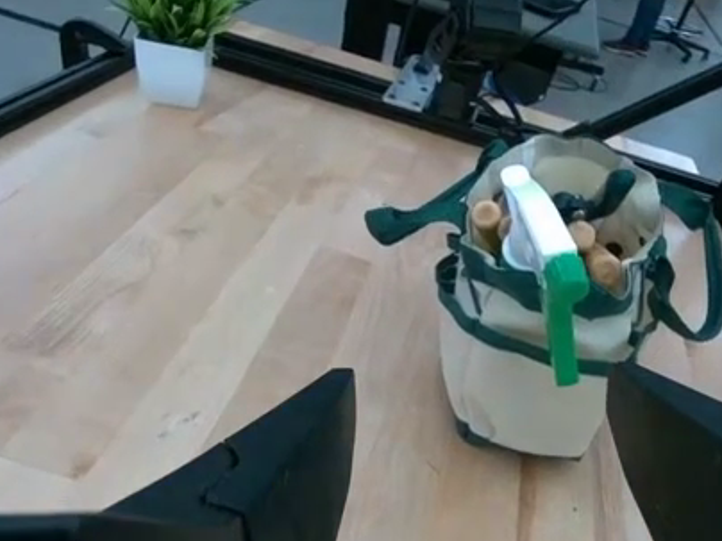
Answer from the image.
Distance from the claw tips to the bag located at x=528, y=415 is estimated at 23 centimeters.
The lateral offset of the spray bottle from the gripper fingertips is 4 centimeters to the right.
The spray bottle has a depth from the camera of 23 centimeters.
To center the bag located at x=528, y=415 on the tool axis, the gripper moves 5 centimeters to the right and 13 centimeters down.
